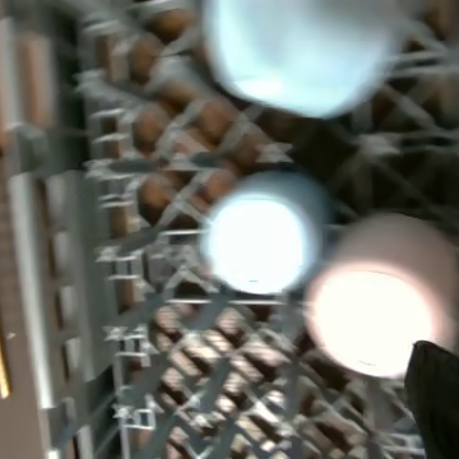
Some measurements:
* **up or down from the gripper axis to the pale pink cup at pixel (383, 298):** Down
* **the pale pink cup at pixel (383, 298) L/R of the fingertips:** Right
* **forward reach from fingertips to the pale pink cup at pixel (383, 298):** 80 millimeters
